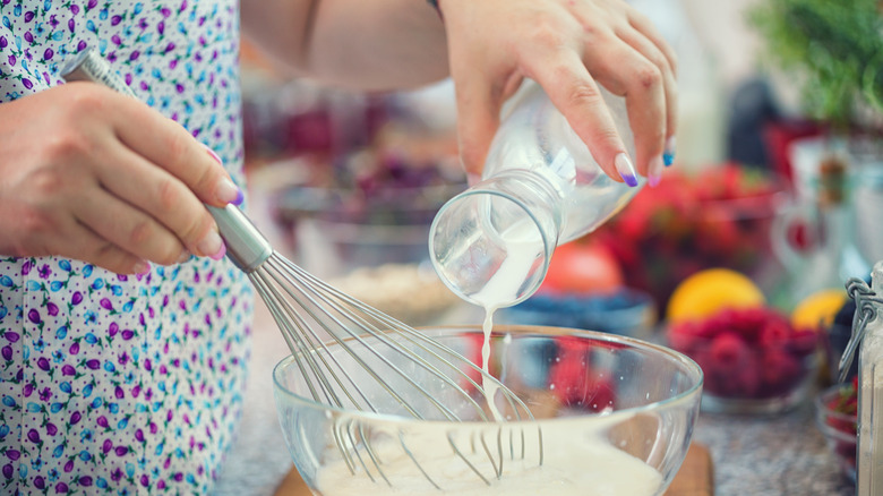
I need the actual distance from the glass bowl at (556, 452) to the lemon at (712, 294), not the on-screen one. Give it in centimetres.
About 51.7cm.
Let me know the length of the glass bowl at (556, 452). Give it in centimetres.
About 19.2cm.
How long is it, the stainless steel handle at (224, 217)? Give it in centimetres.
About 12.4cm.
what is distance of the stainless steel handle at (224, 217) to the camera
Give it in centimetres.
About 59.6cm.
